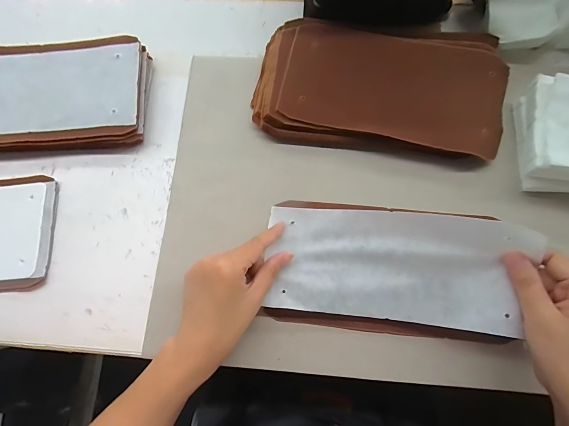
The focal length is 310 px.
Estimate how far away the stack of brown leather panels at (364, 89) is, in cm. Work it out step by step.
Edge pixels: (258, 78), (503, 100)
Physical size ≈ 29.1 cm
Size in the image = √((503 − 258)² + (100 − 78)²) = 246 px
Distance from the camera = focal length × physical size / size in the image = 310 × 29.1 / 246 = 36.7 cm
